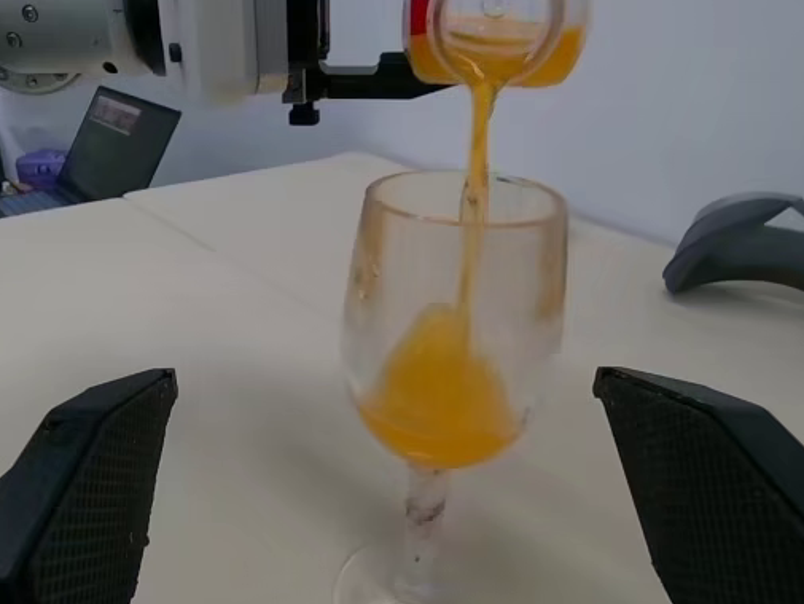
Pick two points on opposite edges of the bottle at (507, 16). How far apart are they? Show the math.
True size ≈ 5.3 cm
Edge pixels: (405, 16), (589, 16)
Apparent size = 589 − 405 = 184 px
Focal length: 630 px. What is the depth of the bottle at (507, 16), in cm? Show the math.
Distance = focal length × true size / apparent size = 630 × 5.3 / 184 = 18.1 cm
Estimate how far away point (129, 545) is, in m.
0.08
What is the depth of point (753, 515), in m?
0.07
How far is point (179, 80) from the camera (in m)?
0.18
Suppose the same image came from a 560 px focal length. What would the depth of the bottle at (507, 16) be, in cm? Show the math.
Distance = focal length × true size / apparent size = 560 × 5.3 / 184 = 16.1 cm
